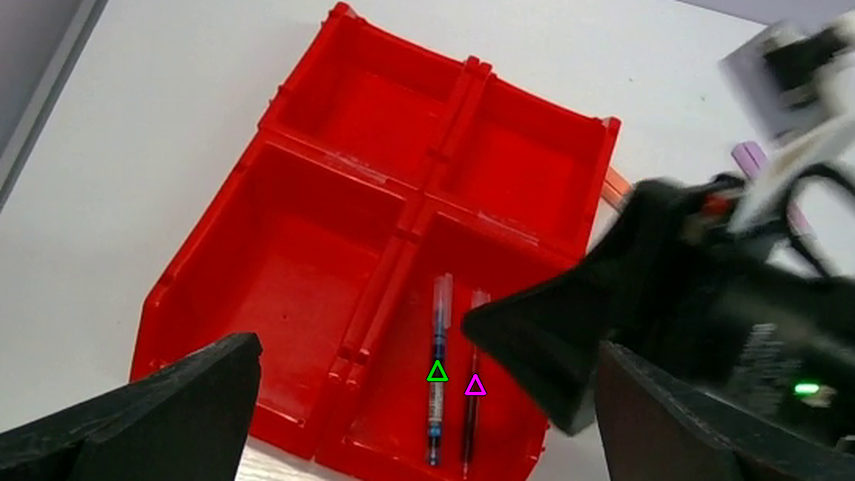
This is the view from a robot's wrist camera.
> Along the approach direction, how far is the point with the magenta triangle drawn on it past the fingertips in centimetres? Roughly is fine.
14 cm
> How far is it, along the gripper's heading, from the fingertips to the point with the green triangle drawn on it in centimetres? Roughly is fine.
15 cm
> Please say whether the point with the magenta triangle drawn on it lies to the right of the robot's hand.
yes
